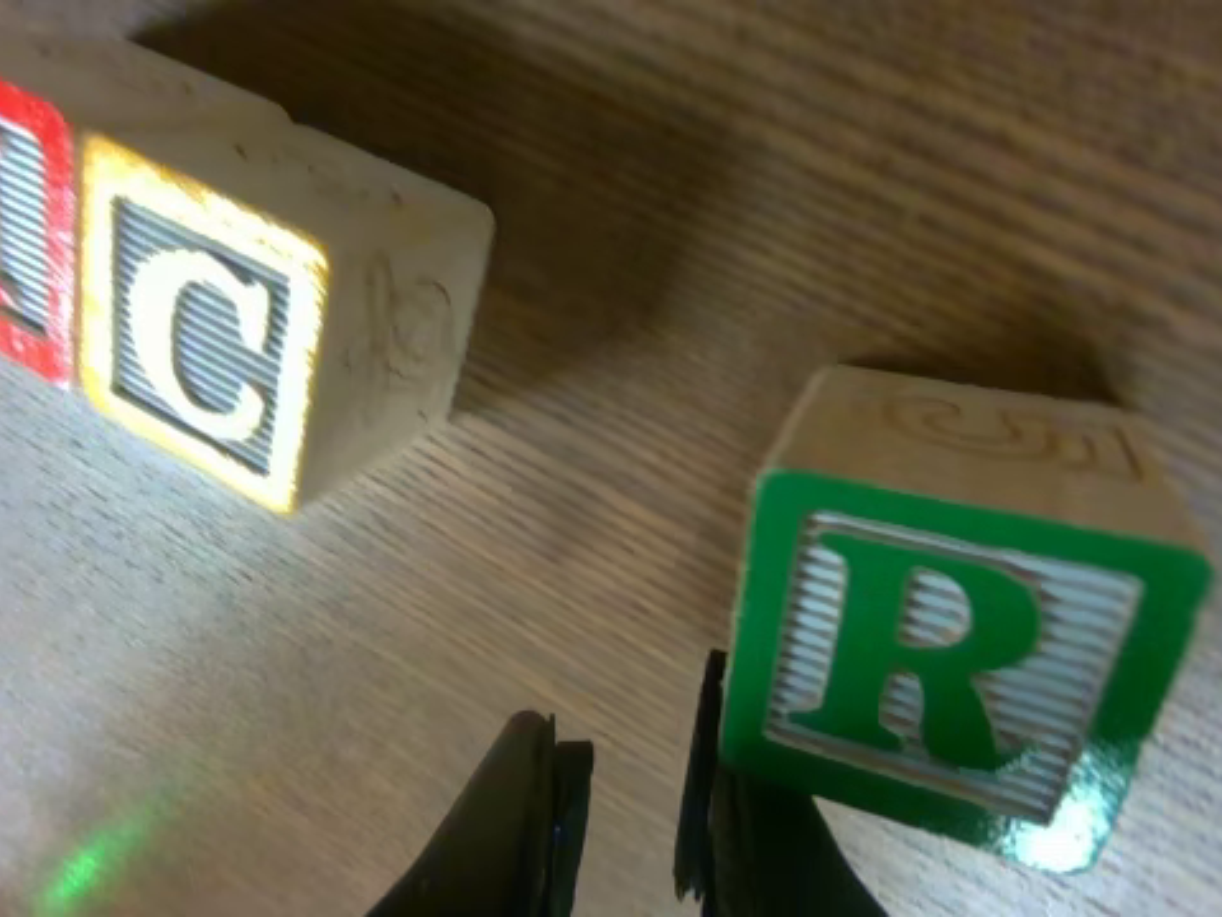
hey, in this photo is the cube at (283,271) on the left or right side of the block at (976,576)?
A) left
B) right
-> A
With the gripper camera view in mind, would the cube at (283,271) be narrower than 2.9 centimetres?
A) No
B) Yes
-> A
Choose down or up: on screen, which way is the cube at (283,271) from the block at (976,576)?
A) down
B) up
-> B
